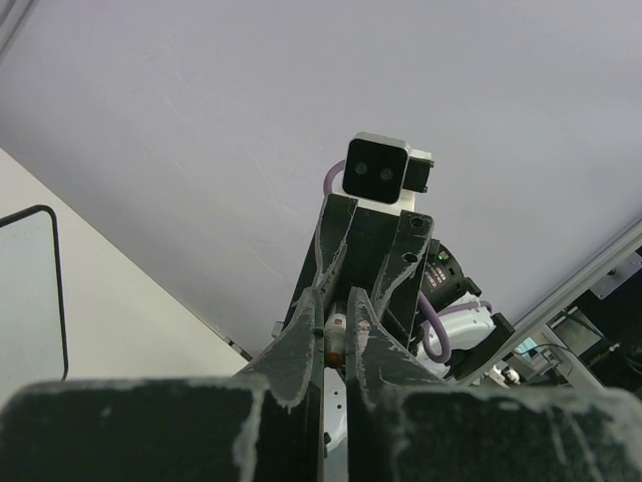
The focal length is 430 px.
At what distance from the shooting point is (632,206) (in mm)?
728

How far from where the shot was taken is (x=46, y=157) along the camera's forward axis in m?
0.821

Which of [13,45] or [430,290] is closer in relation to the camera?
[430,290]

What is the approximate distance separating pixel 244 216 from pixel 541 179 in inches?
20.98

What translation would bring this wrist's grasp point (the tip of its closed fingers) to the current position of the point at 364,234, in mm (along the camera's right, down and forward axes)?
(22, -23, 126)

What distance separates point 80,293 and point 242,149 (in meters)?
0.344

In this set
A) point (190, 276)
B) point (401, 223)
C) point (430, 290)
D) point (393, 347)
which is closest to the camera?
point (393, 347)

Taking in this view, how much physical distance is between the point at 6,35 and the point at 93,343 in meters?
0.566

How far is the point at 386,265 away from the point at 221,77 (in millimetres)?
629

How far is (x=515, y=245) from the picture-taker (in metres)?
0.767

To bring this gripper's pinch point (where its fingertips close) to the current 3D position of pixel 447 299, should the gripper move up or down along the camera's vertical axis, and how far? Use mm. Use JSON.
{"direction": "down", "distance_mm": 29}

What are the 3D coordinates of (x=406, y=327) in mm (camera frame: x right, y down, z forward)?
(50, 51, 251)

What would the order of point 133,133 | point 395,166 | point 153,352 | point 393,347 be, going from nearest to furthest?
point 393,347 → point 395,166 → point 153,352 → point 133,133

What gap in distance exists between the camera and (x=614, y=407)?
32 millimetres

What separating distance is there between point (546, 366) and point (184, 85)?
0.971 meters

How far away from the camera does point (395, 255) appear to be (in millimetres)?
243

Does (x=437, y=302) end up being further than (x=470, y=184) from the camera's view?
No

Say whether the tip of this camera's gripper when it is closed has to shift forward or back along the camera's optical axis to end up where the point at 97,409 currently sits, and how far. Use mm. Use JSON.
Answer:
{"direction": "back", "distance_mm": 115}

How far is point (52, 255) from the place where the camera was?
0.433 metres

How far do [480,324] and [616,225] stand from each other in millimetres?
427

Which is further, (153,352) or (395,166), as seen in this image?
(153,352)

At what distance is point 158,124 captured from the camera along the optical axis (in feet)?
2.567

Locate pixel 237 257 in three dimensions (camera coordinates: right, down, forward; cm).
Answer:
(-15.7, 3.2, 83.0)

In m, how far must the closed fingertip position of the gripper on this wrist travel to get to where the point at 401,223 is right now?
0.129

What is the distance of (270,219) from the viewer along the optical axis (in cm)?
80.4

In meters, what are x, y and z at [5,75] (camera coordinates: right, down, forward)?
(-0.557, -0.292, 0.791)

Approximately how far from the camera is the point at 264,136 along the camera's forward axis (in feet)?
2.515
